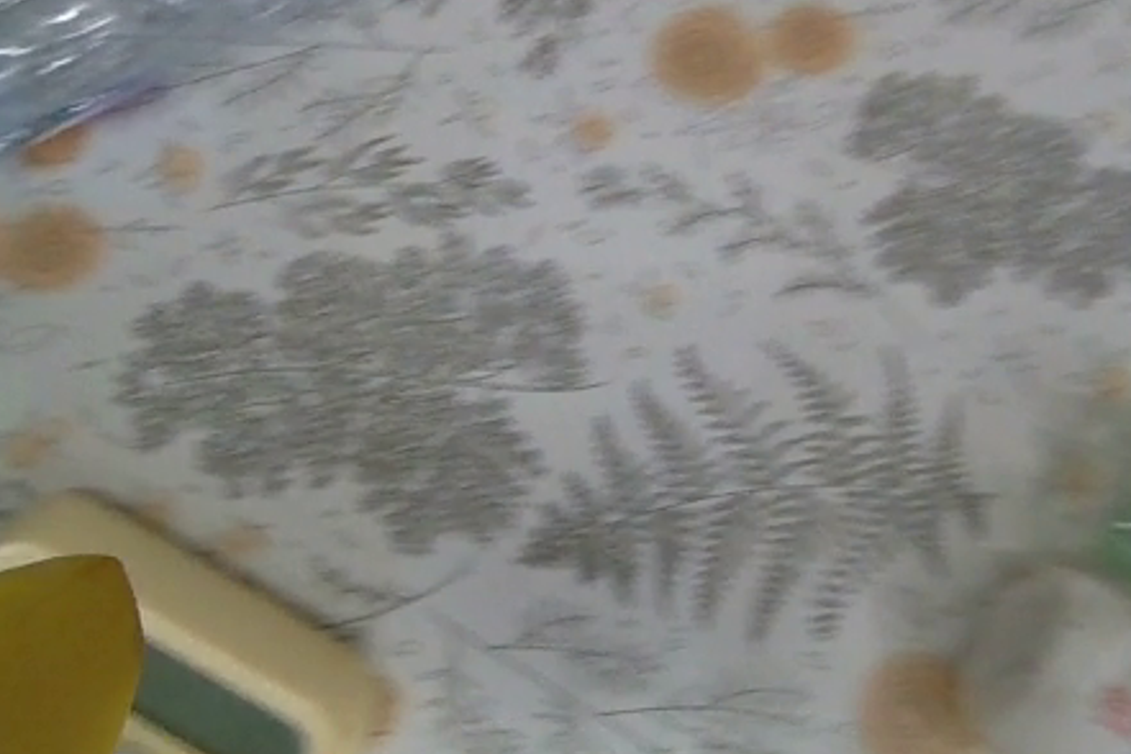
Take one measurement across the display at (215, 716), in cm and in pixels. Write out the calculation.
Actual size ≈ 1.9 cm
Edge pixels: (196, 749), (233, 688)
Apparent size = sqrt((233 - 196)^2 + (749 - 688)^2) = 71 px
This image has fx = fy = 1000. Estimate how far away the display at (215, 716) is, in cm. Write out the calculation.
Distance from the camera = focal length * actual size / apparent size = 1000 * 1.9 / 71 = 26.8 cm
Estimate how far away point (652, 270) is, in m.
0.354
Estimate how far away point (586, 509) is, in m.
0.331
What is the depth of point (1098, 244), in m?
0.368
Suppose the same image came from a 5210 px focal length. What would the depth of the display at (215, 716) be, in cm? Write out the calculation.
Distance from the camera = focal length * actual size / apparent size = 5210 * 1.9 / 71 = 139.4 cm
